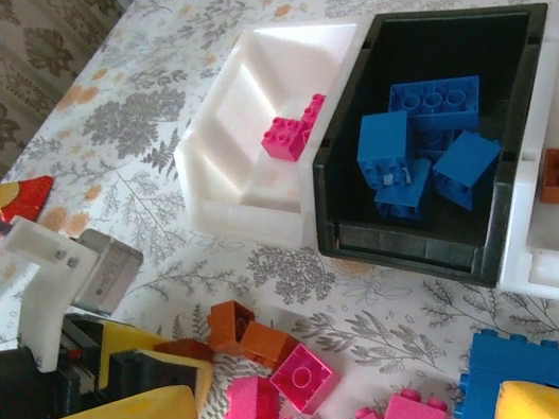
Input: To avoid crossing, the arm entering from the image's right edge should take which object, the orange-brown brick @ (268, 346) or the blue brick @ (438, 105)?
Output: The blue brick.
Input: Which sideways nudge to the blue brick @ (438, 105) is the risky one with the orange-brown brick @ (268, 346) nearby, right or left from the camera's view?
Output: Left.
